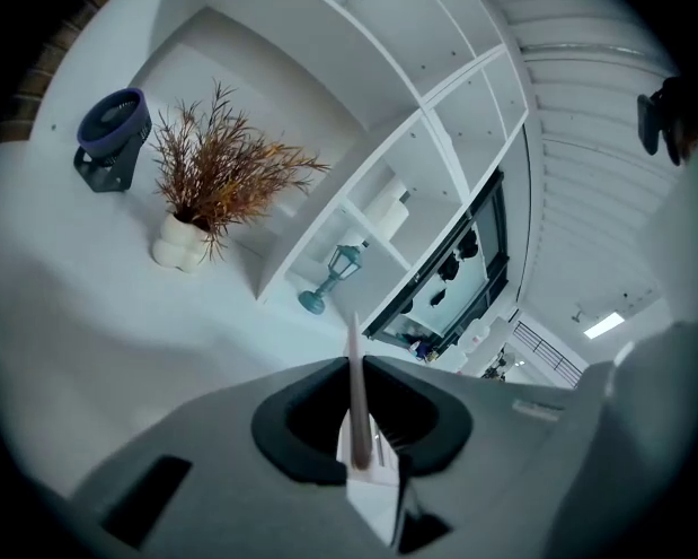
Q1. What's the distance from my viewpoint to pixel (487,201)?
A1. 128.6 centimeters

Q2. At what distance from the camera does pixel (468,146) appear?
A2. 44.7 centimeters

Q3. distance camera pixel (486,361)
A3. 238.4 centimeters

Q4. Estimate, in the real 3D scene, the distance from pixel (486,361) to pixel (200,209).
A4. 379.8 centimeters

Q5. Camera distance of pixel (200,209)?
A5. 16.7 centimeters

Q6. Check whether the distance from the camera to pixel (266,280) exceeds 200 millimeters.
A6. yes

